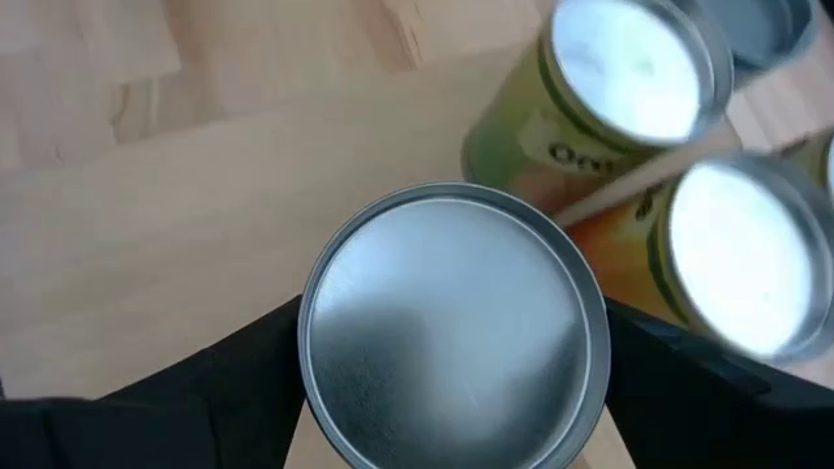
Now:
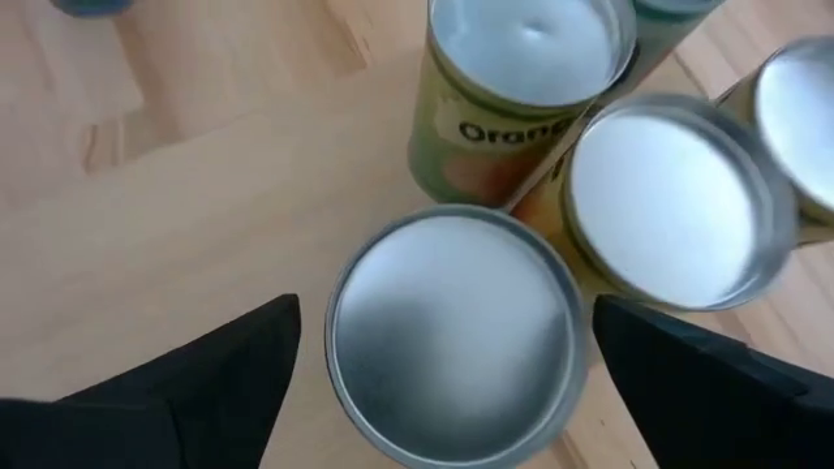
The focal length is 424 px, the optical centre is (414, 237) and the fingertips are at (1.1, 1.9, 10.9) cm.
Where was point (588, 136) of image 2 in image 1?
[688, 182]
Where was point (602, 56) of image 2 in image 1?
[693, 104]
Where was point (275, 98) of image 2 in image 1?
[319, 83]
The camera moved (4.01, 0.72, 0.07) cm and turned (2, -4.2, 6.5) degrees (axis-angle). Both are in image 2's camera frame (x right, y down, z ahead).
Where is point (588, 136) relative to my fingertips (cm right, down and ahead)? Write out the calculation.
In image 1: (688, 182)
Lens distortion: small
Corrected for the turn = (688, 182) rotated by (-2, 4.2, -6.5) degrees = (725, 161)
Parallax in x = 725 - 588 = 137 px
Pixels from centre = 725 - 414 = 311 px
Depth = (focal length × move right - pixels from centre × move ahead) / parallax = (424 × 4.01 - 311 × 0.07) / 137 = (1700.24 - 21.77) / 137 = 1678.47 / 137 = 12.3 cm
Right of the camera = (x - centre x) × depth / focal length = (588 - 414) × 12.3 / 424 = 5.0 cm
Down from the camera = (y - centre y) × depth / focal length = (136 - 237) × 12.3 / 424 = -2.9 cm
Offset = (right, down, depth) - fingertips = (5.0, -2.9, 12.3) - (1.1, 1.9, 10.9) = (3.9, -4.8, 1.4) cm
Is that point where the fingertips would close? no
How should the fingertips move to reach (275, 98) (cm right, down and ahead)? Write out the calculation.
In image 1: (319, 83)
Lens distortion: small
Corrected for the turn = (319, 83) rotated by (-2, 4.2, -6.5) degrees = (337, 111)
Parallax in x = 337 - 275 = 62 px
Pixels from centre = 337 - 414 = -77 px
Depth = (focal length × move right - pixels from centre × move ahead) / parallax = (424 × 4.01 - (-77) × 0.07) / 62 = (1700.24 - (-5.39)) / 62 = 1705.63 / 62 = 27.5 cm
Right of the camera ≈ -9.1 cm
Down from the camera ≈ -9.2 cm
Offset = (right, down, depth) - fingertips = (-9.1, -9.2, 27.5) - (1.1, 1.9, 10.9) = (-10.2, -11.1, 16.6) cm
Is that point where the fingertips would close? no
